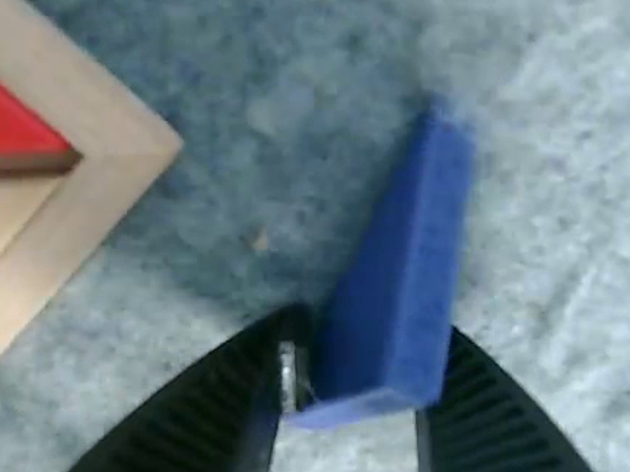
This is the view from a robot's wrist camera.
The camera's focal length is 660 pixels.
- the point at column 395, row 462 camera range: 5.1 inches
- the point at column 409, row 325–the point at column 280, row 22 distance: 2.0 inches
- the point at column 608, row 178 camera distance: 4.2 inches
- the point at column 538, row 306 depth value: 4.6 inches
